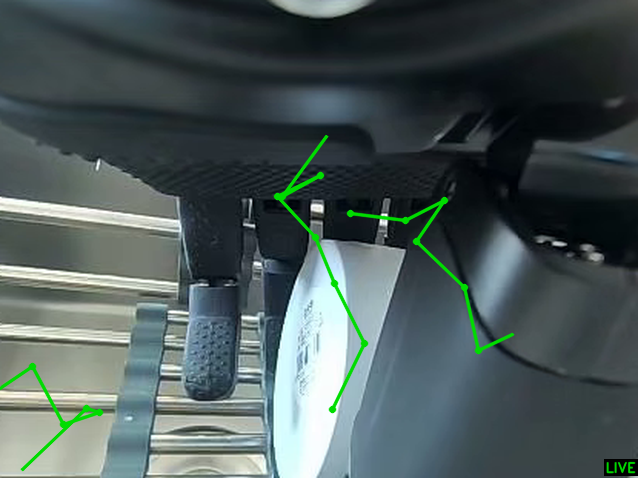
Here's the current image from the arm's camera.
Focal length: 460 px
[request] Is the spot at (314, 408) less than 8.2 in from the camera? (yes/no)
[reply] yes
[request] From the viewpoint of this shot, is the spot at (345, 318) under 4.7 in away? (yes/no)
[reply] yes
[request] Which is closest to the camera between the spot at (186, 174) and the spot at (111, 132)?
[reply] the spot at (111, 132)
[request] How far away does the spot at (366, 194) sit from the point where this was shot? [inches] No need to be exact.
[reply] around 4 in
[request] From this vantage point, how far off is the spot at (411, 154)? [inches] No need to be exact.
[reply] around 3 in
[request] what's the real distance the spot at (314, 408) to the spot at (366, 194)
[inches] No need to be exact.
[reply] around 2 in
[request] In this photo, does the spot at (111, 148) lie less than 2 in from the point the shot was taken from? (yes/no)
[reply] no
